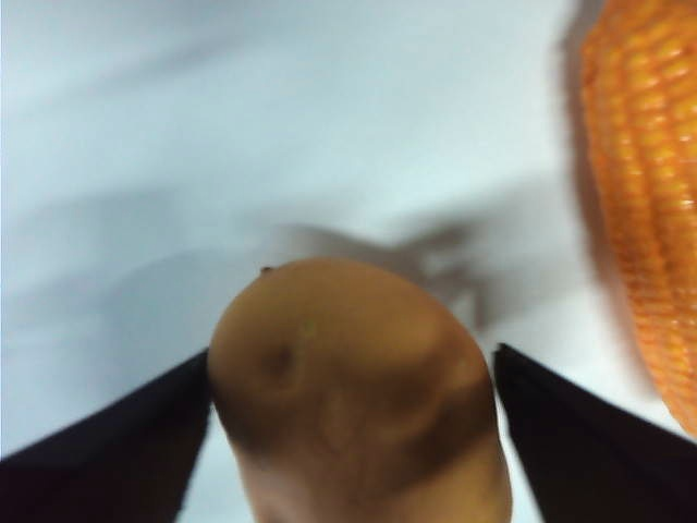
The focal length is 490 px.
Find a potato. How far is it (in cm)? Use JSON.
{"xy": [352, 386], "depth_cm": 9.7}
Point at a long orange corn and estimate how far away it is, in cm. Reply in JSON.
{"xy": [639, 49], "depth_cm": 12.0}
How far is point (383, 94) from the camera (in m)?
0.147
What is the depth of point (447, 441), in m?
0.098
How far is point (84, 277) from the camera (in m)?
0.148
